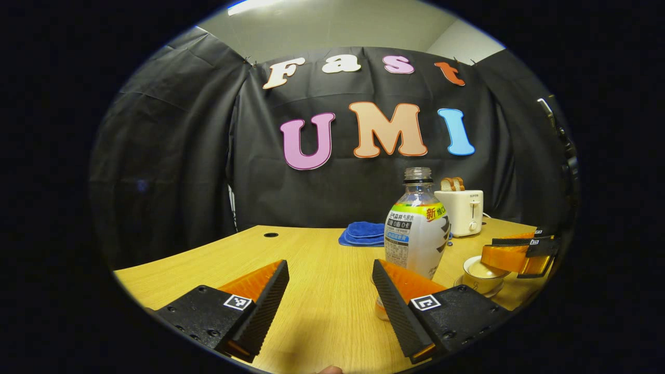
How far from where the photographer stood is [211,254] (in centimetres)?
33.8

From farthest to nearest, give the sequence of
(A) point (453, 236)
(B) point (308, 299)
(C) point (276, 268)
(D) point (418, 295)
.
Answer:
(A) point (453, 236)
(B) point (308, 299)
(C) point (276, 268)
(D) point (418, 295)

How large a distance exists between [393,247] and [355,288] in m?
0.168

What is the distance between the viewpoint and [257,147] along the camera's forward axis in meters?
0.776

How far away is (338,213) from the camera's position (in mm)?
743

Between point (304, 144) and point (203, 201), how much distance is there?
24.15 inches

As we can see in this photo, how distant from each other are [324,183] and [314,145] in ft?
0.706

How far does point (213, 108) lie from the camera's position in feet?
2.186

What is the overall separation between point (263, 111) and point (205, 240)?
0.847m

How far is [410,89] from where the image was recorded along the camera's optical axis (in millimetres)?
719

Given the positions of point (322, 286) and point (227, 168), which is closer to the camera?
point (322, 286)

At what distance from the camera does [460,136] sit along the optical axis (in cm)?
66.7

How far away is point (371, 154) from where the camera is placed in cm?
72.3

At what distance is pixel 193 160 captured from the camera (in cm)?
62.2

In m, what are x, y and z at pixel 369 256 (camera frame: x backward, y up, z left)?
(-0.371, -0.187, -0.091)

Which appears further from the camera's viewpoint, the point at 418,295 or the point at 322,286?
the point at 322,286

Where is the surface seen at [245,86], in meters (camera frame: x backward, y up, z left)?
(-0.775, 0.759, 0.563)

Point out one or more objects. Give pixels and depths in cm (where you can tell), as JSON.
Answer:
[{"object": "teacup", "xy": [480, 275]}, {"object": "water bottle", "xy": [417, 228]}, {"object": "wooden table", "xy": [311, 259], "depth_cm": 36.3}]
